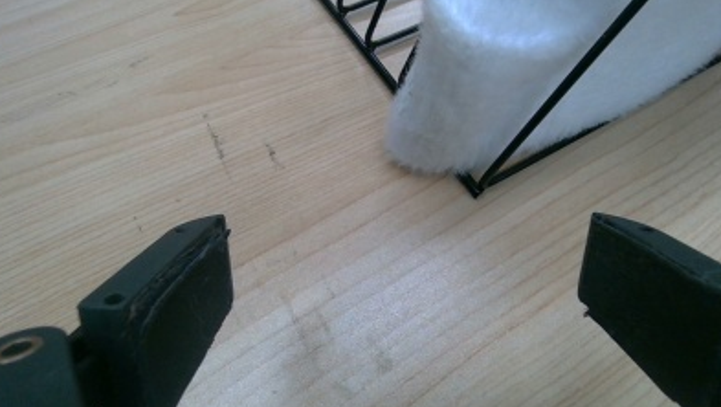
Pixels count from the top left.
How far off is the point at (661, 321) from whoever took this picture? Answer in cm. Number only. 7.2
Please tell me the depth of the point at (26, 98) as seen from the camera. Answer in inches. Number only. 8.0
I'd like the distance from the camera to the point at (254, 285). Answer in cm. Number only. 15.3
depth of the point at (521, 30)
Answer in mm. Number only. 107
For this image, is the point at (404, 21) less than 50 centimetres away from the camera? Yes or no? yes
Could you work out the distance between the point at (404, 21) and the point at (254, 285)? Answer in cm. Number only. 15.9
